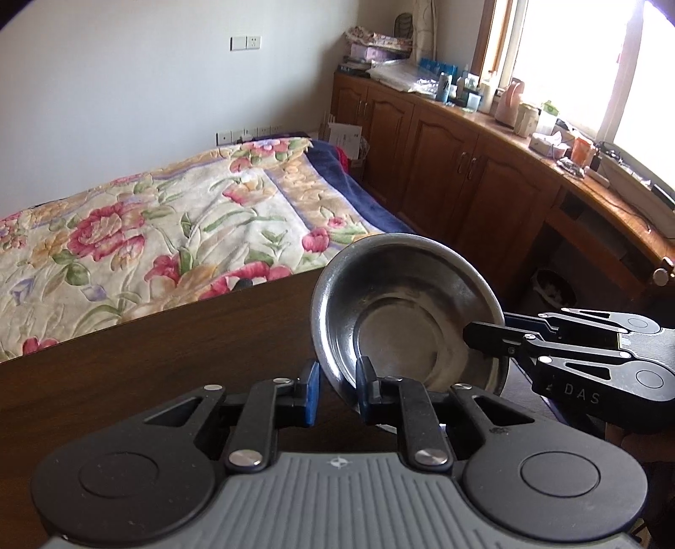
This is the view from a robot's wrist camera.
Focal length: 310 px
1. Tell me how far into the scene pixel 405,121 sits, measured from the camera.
130.7 centimeters
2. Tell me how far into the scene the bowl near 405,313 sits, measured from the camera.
21.9 centimeters
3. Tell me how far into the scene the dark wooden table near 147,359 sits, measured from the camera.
21.4 centimeters
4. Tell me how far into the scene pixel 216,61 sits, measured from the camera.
123.6 centimeters
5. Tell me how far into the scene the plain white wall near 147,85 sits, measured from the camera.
112.8 centimeters
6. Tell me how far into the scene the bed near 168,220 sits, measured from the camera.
76.2 centimeters
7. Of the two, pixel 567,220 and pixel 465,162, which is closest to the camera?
pixel 567,220
